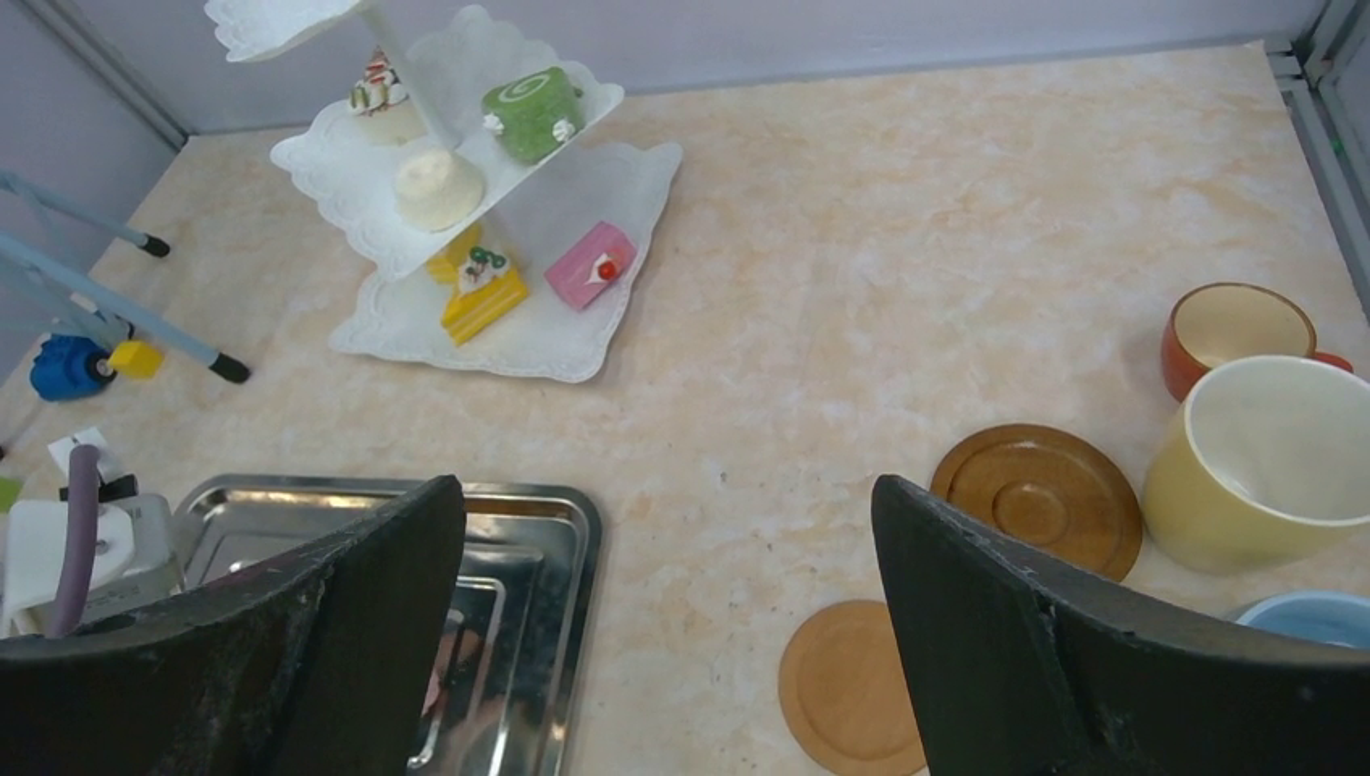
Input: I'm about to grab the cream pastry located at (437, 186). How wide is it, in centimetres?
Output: 5cm
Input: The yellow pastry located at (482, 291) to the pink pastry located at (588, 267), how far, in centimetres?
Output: 9cm
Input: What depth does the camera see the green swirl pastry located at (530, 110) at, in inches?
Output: 17in
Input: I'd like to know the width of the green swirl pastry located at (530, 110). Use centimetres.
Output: 6cm
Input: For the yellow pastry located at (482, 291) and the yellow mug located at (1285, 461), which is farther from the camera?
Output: the yellow pastry
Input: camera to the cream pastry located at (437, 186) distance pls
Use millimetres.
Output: 430mm
